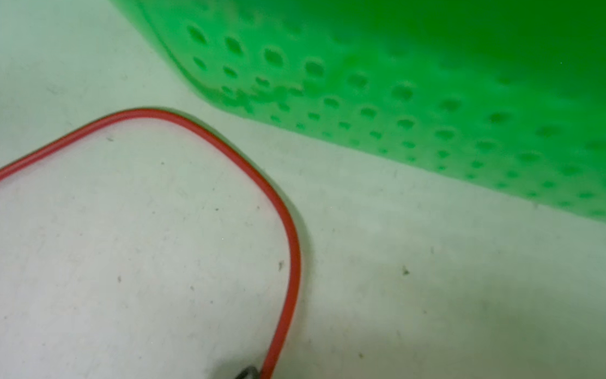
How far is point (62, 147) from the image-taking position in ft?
0.384

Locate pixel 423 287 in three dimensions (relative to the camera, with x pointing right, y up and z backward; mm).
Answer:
(33, -26, -109)

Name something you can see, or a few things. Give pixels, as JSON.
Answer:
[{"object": "red cable", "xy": [295, 256]}]

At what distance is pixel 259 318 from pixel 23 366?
72 millimetres

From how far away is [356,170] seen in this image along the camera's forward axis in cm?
11.8

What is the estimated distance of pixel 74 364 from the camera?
0.098m

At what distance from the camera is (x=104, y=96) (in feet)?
0.404

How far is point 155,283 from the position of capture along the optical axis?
106mm

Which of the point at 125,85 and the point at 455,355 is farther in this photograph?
the point at 125,85

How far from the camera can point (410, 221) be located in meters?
0.114

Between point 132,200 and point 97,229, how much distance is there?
0.014m

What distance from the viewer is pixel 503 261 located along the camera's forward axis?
11.2cm

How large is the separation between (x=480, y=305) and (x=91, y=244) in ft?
0.383

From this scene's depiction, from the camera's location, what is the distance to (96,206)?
11.2cm

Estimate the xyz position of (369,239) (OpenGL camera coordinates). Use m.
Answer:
(0.019, -0.014, -0.112)

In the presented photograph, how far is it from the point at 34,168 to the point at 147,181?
0.135ft
